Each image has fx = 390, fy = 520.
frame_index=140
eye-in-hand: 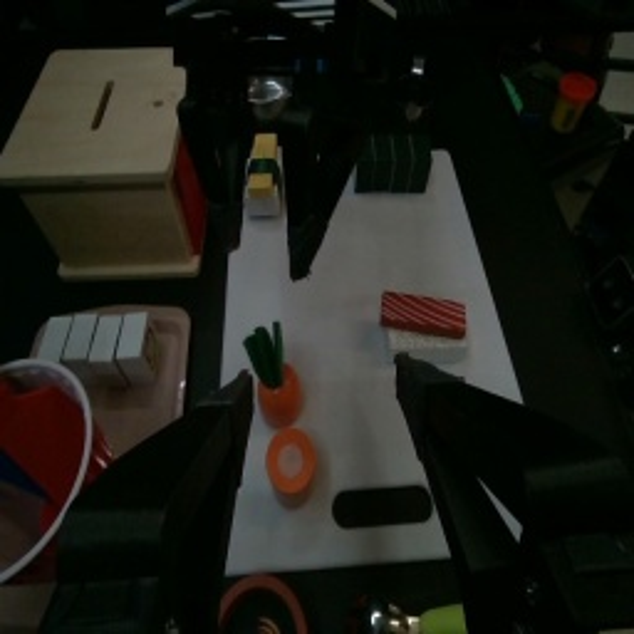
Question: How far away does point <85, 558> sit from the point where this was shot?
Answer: 2.7 inches

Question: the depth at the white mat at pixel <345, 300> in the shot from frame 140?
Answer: 15.7 inches

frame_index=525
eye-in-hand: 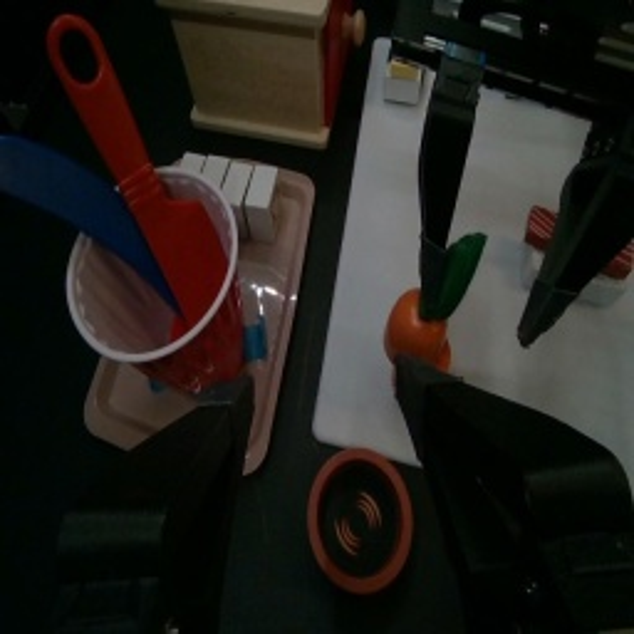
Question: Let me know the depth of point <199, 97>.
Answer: 15.6 inches

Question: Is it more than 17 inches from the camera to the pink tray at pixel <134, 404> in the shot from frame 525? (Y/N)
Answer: N

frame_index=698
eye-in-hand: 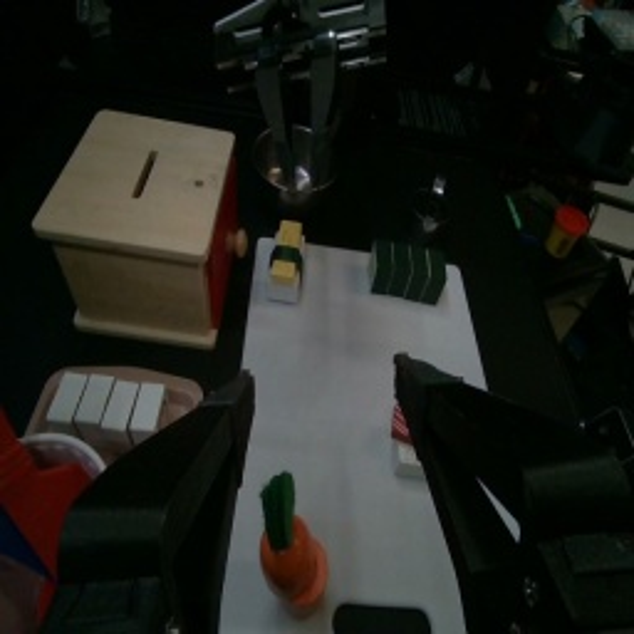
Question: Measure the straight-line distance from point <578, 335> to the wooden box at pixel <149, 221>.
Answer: 63.5 inches

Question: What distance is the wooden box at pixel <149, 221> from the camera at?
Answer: 13.7 inches

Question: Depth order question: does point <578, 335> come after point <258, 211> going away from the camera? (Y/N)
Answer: Y

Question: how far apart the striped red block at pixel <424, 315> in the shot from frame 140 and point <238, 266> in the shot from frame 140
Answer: 7.8 inches

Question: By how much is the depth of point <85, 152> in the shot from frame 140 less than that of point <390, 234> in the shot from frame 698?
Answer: 8.4 inches

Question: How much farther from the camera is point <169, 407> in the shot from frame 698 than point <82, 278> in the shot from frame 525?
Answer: 6.1 inches

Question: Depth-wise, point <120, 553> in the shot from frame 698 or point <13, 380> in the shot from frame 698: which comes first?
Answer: point <120, 553> in the shot from frame 698

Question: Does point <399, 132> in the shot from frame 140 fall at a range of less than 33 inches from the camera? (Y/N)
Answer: Y

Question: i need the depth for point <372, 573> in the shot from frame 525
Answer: 9.7 inches

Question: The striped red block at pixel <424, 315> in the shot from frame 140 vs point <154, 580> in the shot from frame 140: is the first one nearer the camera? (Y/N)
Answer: N

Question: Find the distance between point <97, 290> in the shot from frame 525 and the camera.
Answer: 9.1 inches

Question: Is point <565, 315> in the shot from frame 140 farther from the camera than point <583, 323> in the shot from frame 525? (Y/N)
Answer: Y

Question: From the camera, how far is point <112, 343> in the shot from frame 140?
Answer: 13.1 inches

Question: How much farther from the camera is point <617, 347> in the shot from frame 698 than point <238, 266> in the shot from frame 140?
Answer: 41.2 inches

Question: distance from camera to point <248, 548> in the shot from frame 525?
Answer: 10.6 inches

